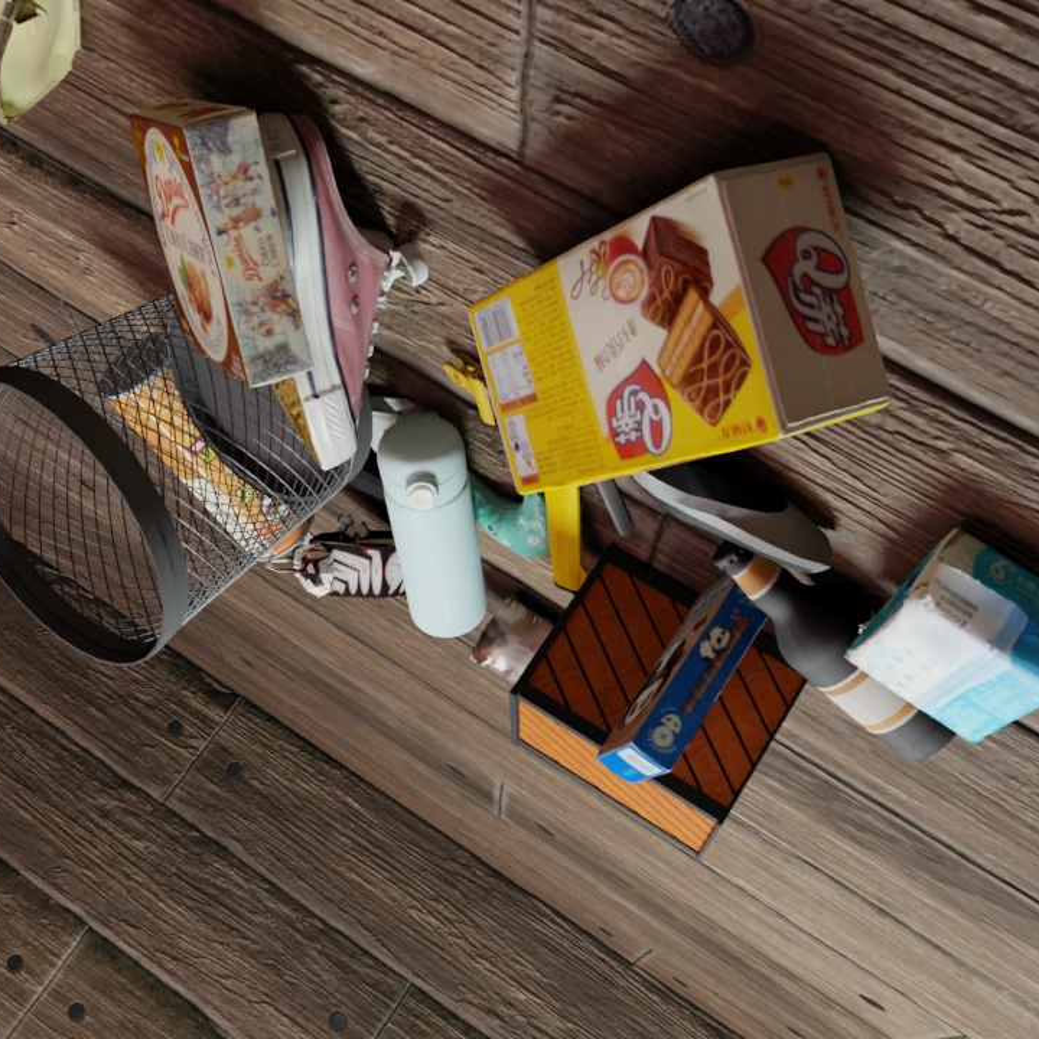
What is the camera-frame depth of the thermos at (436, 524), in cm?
102.6
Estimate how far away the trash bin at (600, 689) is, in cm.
100.5
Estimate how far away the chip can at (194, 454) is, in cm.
115.2
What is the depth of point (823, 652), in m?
0.794
